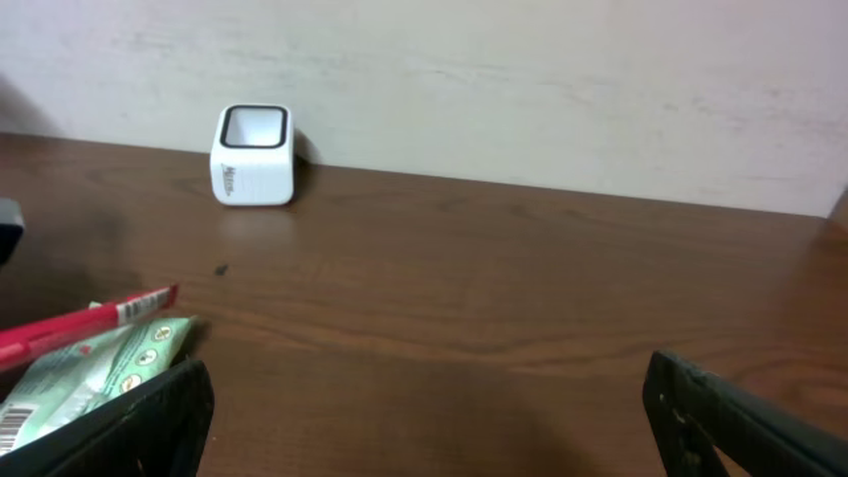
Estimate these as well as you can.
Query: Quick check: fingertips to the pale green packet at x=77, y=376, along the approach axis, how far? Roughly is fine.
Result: approx. 13 centimeters
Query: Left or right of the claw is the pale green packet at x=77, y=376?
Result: left
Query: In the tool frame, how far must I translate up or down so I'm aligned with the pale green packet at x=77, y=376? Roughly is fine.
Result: 11 centimeters down
